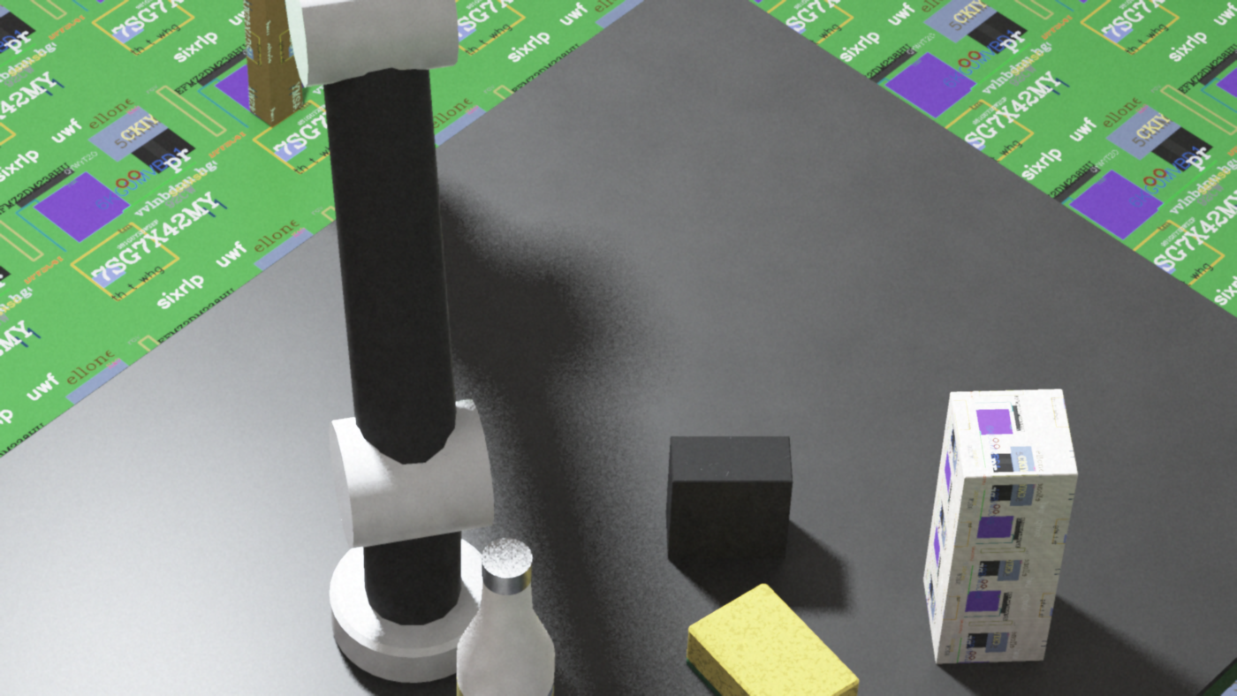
Operator: What's the depth to the box at (728, 497) (metres)?
Robot: 2.50
Operator: Does the spot at pixel (364, 261) sit beyond the 1 meter mark from the camera? Return a boolean.
Robot: true
Operator: Compute the depth of the bottle at (505, 631) in camera coordinates. Give it in metres.
Robot: 2.27
